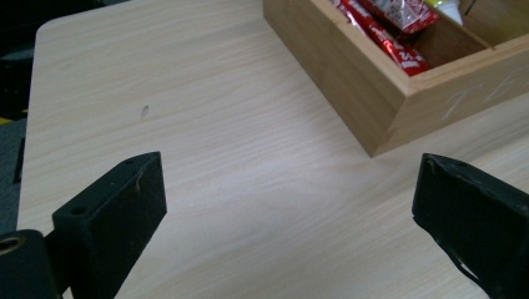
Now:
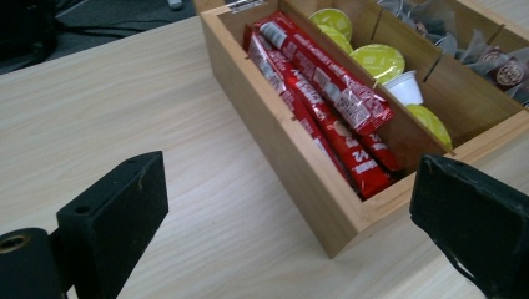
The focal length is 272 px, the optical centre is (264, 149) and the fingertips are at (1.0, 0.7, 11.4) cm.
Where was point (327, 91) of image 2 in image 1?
[378, 4]
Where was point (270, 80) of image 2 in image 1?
out of view
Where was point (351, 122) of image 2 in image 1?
[399, 25]
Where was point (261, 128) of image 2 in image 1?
[313, 47]
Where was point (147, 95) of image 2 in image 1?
[205, 31]
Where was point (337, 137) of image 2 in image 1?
[386, 40]
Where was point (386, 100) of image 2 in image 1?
[431, 9]
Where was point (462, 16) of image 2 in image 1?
out of view
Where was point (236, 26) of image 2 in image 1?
out of view
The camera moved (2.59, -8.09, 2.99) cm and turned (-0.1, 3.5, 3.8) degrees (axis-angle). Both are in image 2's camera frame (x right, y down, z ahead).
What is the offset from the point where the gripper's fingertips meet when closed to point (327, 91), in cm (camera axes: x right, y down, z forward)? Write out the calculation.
Match in image 1: (378, 4)
Lens distortion: small
Without the rotation = (378, 4) rotated by (0.1, -3.5, -3.8) degrees = (349, 0)
Disparity in y = 0 - 91 = -91 px
Pixels from centre = 0 - 149 = -149 px
Depth = (focal length · move down - pixels from centre · move ahead) / disparity = (272 · (-8.09) - (-149) · 2.99) / (-91) = (-2200.48 - (-445.51)) / (-91) = -1754.97 / (-91) = 19.3 cm
Right of the camera = (x - centre x) · depth / focal length = (327 - 264) · 19.3 / 272 = 4.5 cm
Down from the camera = (y - centre y) · depth / focal length = (91 - 149) · 19.3 / 272 = -4.1 cm
Offset = (right, down, depth) - fingertips = (4.5, -4.1, 19.3) - (1.0, 0.7, 11.4) = (3.5, -4.8, 7.9) cm
Between the fingers? no
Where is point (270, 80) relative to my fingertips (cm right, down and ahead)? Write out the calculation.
Match in image 1: out of view, so can't triangulate
Depth ≈ 20.3 cm
Right of the camera = (x - centre x) · depth / focal length = (270 - 264) · 20.3 / 272 = 0.4 cm
Down from the camera = (y - centre y) · depth / focal length = (80 - 149) · 20.3 / 272 = -5.1 cm
Offset = (right, down, depth) - fingertips = (0.4, -5.1, 20.3) - (1.0, 0.7, 11.4) = (-0.6, -5.8, 8.9) cm
Between the fingers? no
